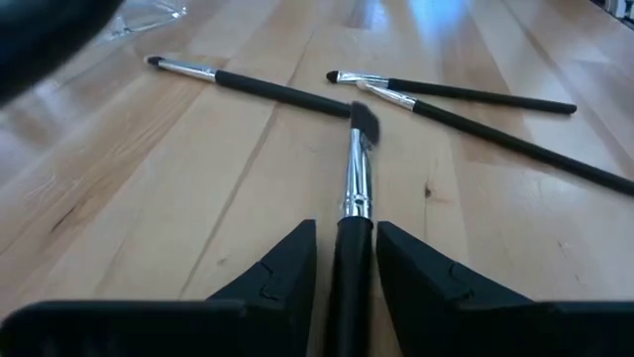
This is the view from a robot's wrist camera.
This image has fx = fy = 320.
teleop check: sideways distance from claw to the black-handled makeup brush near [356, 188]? right: 0.4 cm
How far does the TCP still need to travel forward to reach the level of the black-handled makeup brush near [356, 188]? approx. 2.0 cm
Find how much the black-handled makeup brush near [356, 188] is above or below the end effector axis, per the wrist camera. up: 1.0 cm
